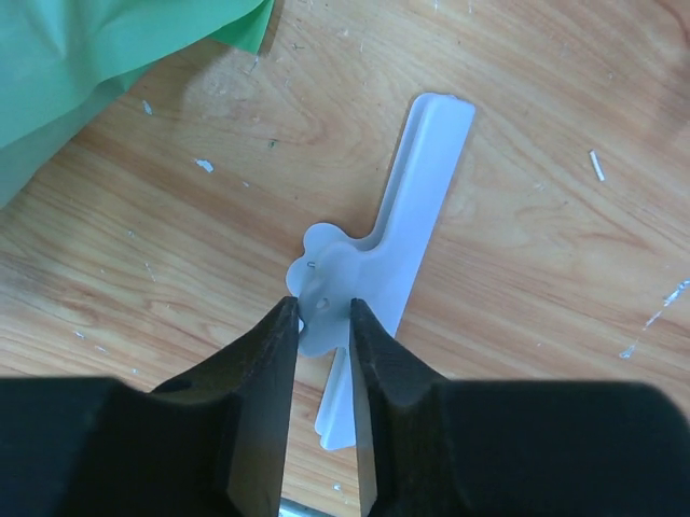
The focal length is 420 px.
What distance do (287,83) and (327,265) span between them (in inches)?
2.46

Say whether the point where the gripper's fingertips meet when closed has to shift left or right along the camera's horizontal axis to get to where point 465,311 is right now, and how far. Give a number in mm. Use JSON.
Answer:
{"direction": "right", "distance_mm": 57}

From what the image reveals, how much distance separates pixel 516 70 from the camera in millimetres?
138

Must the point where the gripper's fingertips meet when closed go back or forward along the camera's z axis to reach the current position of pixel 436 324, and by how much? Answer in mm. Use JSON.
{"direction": "forward", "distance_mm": 23}

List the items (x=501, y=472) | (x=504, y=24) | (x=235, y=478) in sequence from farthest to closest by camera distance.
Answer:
(x=504, y=24) > (x=235, y=478) > (x=501, y=472)

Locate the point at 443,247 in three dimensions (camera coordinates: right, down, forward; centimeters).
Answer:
(3.9, -0.3, 16.0)

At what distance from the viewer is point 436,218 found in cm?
15.6

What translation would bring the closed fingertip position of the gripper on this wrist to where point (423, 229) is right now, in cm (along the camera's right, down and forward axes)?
(3.6, -2.9, 0.3)

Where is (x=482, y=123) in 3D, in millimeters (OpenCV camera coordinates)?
(49, -46, 144)

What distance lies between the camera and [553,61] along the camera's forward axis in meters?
0.137

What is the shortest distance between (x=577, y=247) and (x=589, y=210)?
15 mm

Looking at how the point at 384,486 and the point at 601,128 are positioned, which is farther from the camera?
the point at 601,128

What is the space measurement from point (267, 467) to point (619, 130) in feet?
0.507

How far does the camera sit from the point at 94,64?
0.105 meters

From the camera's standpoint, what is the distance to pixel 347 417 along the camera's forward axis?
18.2cm

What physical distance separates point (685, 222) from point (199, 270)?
187mm

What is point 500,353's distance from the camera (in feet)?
0.583

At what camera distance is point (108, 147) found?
0.146 meters

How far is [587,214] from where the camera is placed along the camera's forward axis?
0.156m

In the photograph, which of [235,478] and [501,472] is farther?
[235,478]

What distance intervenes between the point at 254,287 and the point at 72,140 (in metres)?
0.082

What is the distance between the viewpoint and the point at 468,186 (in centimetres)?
15.2

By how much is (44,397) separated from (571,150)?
0.163 m

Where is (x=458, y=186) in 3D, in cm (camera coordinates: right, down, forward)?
(4.2, -2.5, 15.2)

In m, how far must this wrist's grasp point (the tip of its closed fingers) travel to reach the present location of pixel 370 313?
0.026

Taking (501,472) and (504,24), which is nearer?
(501,472)

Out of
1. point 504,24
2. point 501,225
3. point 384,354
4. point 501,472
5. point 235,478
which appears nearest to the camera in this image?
point 501,472
